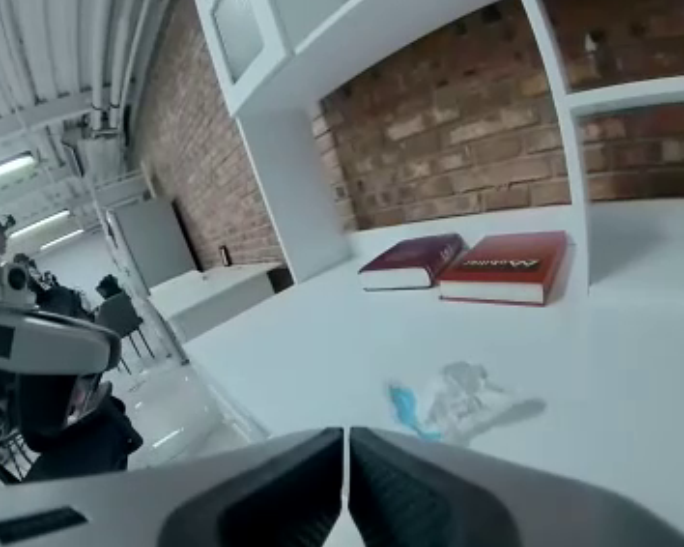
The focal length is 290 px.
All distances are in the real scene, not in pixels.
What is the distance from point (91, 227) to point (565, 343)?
570.8 centimetres

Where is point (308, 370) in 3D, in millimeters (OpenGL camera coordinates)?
(-47, -135, -394)

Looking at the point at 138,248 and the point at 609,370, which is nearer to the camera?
the point at 609,370

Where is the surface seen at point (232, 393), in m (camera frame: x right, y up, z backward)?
(-0.159, -0.173, -0.390)

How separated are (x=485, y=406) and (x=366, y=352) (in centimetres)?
18.9

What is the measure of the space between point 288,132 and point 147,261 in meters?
2.094

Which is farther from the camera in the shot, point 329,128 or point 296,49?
point 329,128

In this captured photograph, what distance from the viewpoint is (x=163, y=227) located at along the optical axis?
2359mm

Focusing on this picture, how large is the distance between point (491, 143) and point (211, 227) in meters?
1.962

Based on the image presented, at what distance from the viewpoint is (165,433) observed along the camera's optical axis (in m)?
1.530

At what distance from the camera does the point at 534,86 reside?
0.484 metres

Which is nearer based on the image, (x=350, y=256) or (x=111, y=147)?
(x=350, y=256)

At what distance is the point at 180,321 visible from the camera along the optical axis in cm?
114.8

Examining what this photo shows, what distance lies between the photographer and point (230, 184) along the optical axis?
1583mm

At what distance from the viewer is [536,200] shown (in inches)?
22.84

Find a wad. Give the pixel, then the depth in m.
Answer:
(456, 401), 0.221 m

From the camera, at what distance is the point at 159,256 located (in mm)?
2323

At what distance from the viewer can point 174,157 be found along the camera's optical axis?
6.815 feet
